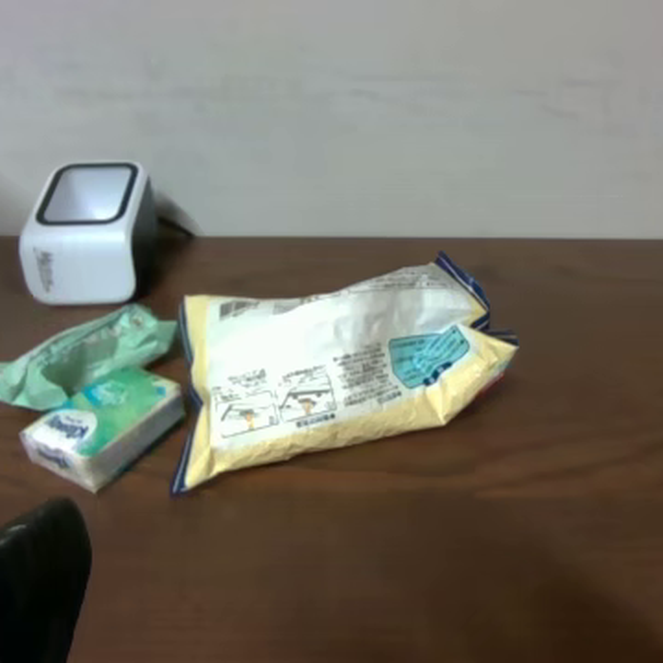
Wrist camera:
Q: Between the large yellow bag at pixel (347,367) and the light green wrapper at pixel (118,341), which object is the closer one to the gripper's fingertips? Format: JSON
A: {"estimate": "large yellow bag"}
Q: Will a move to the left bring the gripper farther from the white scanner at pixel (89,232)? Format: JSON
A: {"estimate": false}
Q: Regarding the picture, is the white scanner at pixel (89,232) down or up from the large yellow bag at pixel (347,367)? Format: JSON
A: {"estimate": "up"}
